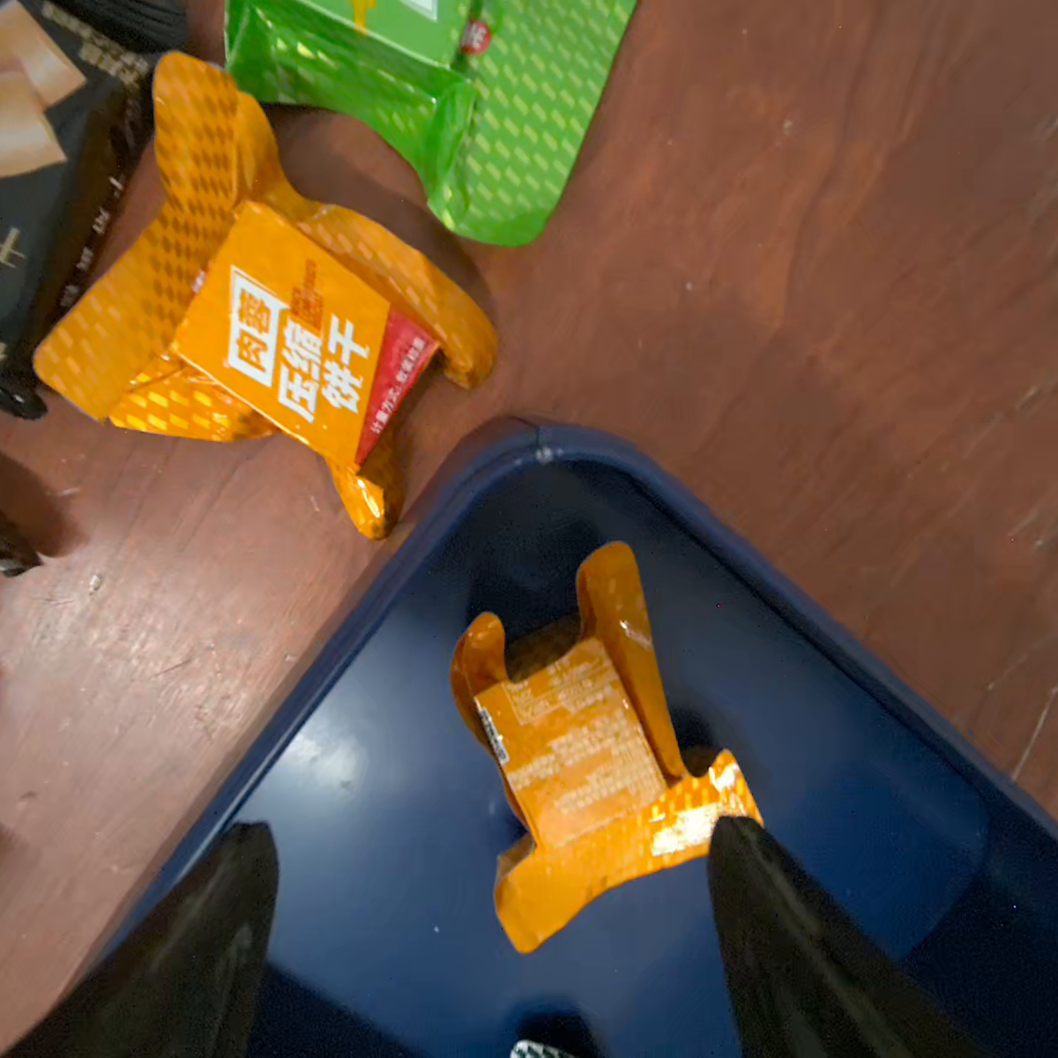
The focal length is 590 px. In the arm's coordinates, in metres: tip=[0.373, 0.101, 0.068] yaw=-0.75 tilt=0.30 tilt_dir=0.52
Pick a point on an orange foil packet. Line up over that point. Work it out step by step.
Orange foil packet: at (580, 762)
Spot straight below the gripper: (491, 744)
Offset right in the image ≈ 0.020 m
Offset up in the image ≈ -0.004 m
Image right, in the arm's axes = (cos(yaw), sin(yaw)) = (cos(-0.75), sin(-0.75)) = (0.732, -0.682)
Image up, in the arm's axes = (-sin(yaw), cos(yaw)) = (0.682, 0.732)
Move = offset right × image right + offset up × image up = 0.020 × (0.732, -0.682) + (-0.004) × (0.682, 0.732) = (0.012, -0.017) m
Target = tip + move = (0.373, 0.101) + (0.012, -0.017) = (0.385, 0.084) m
Length of the move = √(0.012² + (-0.017)²) = 0.021 m
Lined up before moving (within 0.02 m)? 0.021 ≥ 0.02, so no
